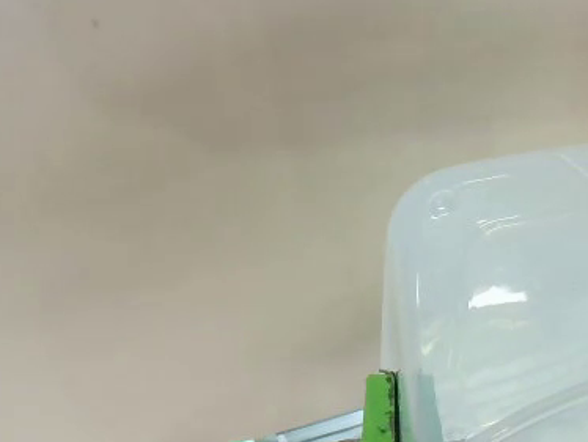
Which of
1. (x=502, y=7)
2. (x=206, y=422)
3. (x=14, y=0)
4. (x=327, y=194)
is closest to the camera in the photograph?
(x=14, y=0)

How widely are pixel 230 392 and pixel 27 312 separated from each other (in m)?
0.162

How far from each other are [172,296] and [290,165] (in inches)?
4.60

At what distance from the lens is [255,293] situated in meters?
0.373

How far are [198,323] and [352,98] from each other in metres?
0.181

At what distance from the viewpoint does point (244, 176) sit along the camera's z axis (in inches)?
13.06

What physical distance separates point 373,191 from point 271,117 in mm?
79

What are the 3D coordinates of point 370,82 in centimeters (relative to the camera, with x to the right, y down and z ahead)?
(4.1, -7.8, 31.1)

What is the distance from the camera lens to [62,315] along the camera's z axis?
364 millimetres

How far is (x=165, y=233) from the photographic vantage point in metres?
0.343

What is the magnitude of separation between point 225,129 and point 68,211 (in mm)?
108

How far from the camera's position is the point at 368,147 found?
33.2cm

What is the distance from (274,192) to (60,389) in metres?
0.225

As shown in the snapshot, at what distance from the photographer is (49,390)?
0.395m

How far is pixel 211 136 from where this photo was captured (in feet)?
1.038

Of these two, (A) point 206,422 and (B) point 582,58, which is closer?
(B) point 582,58

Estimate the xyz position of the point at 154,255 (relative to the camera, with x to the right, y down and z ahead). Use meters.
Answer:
(-0.087, 0.020, 0.350)

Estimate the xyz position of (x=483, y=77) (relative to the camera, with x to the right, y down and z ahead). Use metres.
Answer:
(0.109, -0.086, 0.316)

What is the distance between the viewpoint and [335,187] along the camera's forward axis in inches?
13.47

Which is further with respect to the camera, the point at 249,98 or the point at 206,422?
the point at 206,422

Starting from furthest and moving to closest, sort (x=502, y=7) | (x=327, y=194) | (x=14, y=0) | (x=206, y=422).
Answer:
(x=206, y=422), (x=327, y=194), (x=502, y=7), (x=14, y=0)

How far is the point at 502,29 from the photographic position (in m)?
0.301

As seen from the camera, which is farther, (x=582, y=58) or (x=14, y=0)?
(x=582, y=58)
